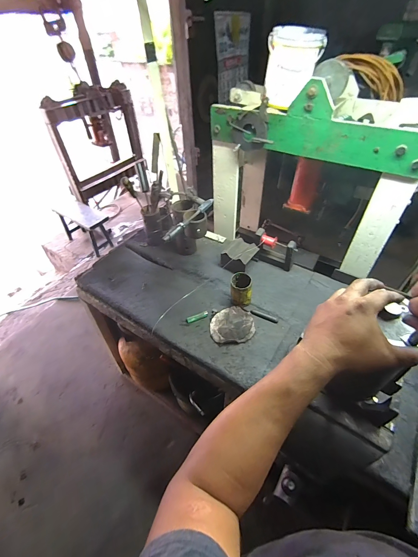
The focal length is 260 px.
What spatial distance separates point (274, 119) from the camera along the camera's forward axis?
916 mm

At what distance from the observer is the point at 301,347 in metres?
0.368

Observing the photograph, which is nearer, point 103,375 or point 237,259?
point 237,259

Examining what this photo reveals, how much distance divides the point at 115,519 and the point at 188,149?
2.603 meters

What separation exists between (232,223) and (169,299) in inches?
22.37

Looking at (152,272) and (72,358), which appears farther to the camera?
(72,358)

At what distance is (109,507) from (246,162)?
5.863 ft

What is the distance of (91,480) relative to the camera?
121.9cm

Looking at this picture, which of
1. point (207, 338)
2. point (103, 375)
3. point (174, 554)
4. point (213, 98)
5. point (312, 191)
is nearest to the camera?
point (174, 554)

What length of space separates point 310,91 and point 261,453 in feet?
3.158

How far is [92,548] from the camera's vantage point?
108.4 centimetres

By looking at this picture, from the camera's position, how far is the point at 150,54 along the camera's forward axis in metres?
0.850

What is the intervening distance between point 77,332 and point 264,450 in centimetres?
188.5

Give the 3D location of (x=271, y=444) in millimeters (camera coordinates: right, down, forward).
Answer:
(79, 210, 329)

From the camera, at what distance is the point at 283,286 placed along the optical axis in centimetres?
105.2

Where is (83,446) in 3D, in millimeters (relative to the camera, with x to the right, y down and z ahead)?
(-628, 844, 1309)

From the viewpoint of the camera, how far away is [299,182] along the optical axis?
1.155 metres

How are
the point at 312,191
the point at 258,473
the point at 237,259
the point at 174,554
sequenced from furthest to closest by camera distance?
the point at 312,191 → the point at 237,259 → the point at 258,473 → the point at 174,554

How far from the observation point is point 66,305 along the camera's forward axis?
2.028 meters

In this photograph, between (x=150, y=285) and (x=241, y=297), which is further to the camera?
(x=150, y=285)

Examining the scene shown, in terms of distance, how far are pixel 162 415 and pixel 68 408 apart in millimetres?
570

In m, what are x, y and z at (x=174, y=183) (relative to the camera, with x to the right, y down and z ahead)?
(-0.159, -0.435, 1.189)

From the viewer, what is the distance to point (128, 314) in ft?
3.291
